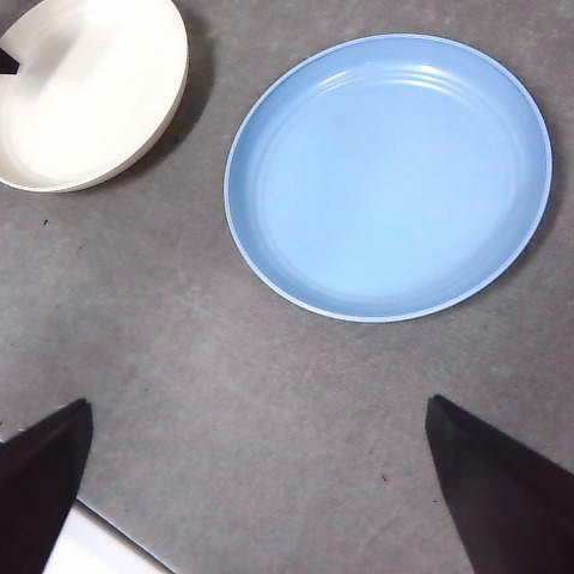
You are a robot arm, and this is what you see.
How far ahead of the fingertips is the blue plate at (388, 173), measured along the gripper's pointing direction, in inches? Approx. 10.1 inches.
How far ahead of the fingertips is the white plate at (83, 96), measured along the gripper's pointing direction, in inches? Approx. 14.6 inches.
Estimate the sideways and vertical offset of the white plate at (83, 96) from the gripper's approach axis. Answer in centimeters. Move the gripper 14.6 centimeters to the left and 5.6 centimeters up.
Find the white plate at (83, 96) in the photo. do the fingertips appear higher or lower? The fingertips are lower in the photo.
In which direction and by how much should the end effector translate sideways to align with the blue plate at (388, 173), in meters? 0.085 meters to the right, roughly.
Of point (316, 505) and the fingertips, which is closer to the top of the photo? The fingertips are closer to the top edge than point (316, 505).
